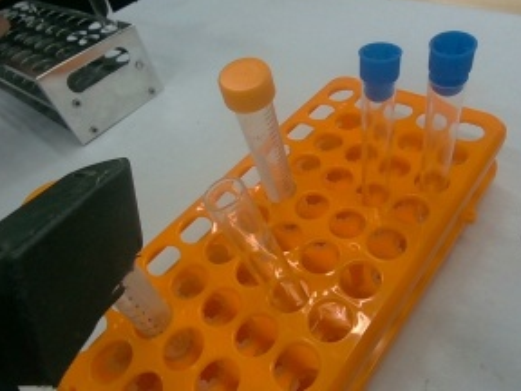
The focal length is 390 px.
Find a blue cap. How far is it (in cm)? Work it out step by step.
Pixel: (378, 53)
Endpoints: (379, 42), (379, 100)
Apparent span = 100 − 42 = 58 px
Physical span ≈ 2.2 cm
Distance from the camera = focal length × physical span / apparent span = 390 × 2.2 / 58 = 14.8 cm
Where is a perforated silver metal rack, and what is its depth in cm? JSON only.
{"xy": [67, 62], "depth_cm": 33.6}
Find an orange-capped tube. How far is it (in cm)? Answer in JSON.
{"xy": [246, 84], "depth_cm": 14.8}
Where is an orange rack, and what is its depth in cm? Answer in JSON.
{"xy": [366, 254], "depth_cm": 18.0}
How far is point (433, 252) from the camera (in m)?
0.184
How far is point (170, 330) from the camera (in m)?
0.172
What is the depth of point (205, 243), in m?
0.200
